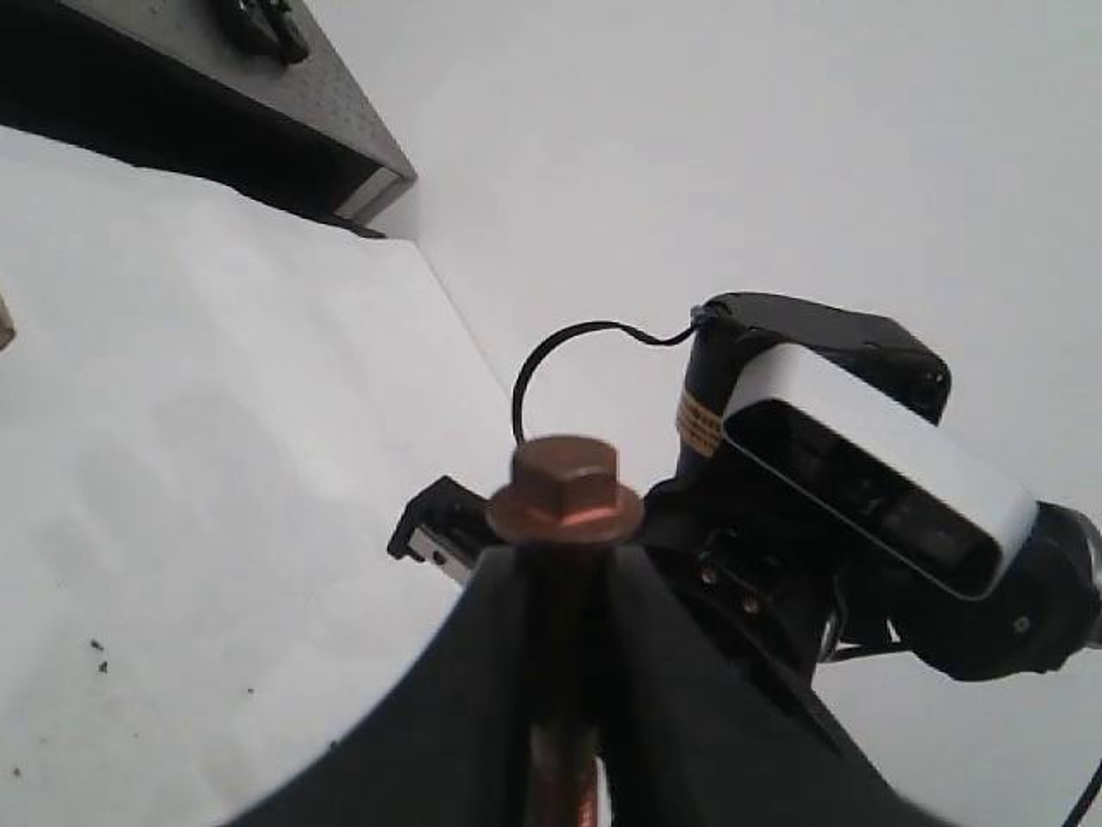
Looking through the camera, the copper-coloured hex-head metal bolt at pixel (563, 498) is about 9.9 cm away.
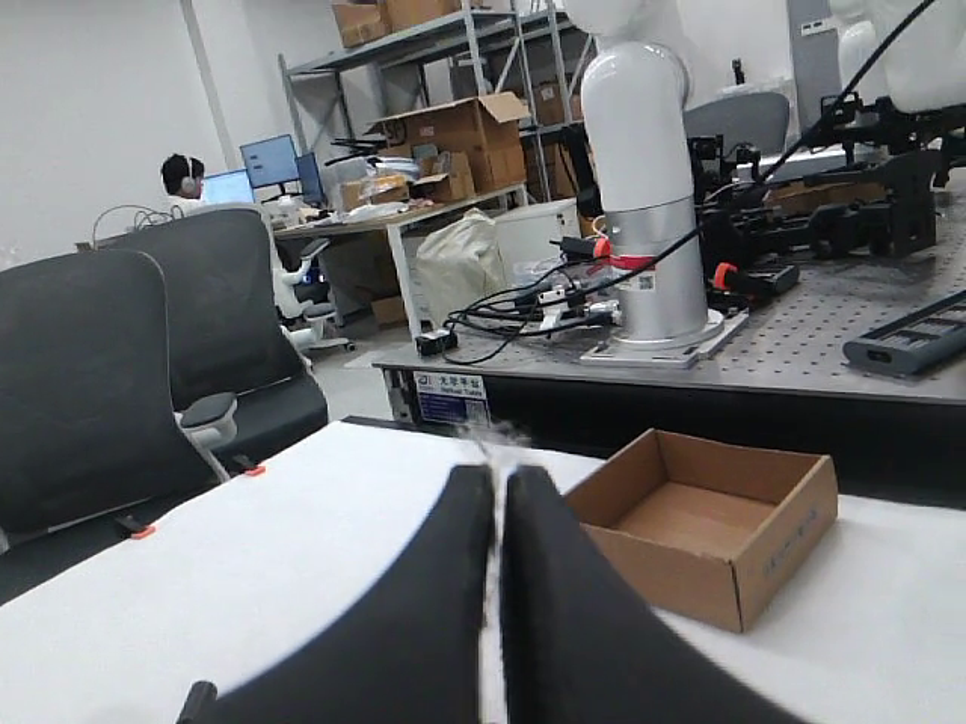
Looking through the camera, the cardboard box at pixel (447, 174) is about 368.1 cm away.
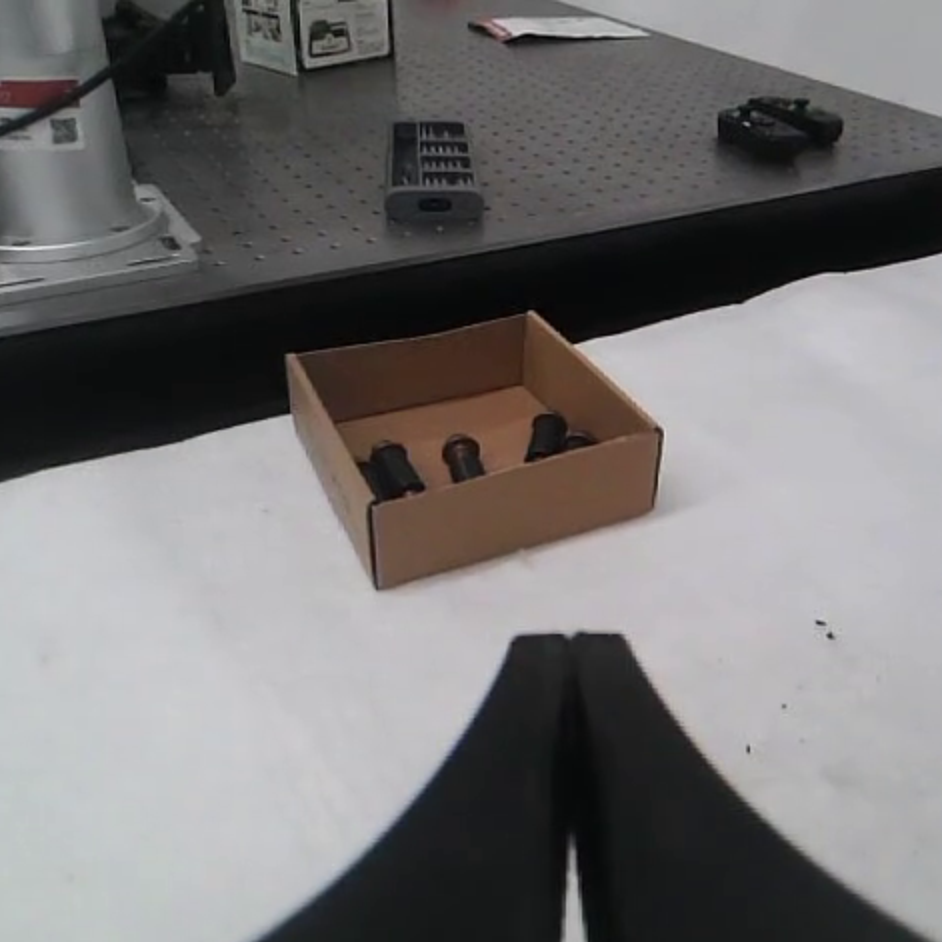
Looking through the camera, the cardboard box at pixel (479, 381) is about 59.3 cm away.
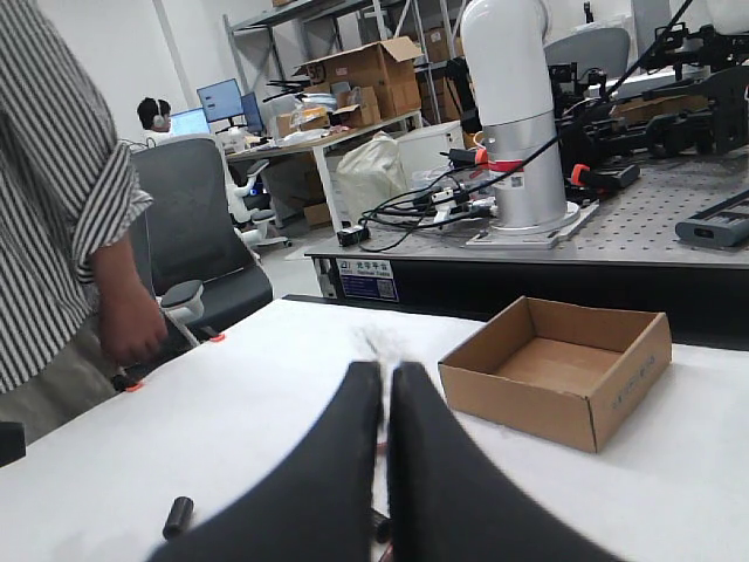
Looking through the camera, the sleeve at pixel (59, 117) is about 65.5 cm away.
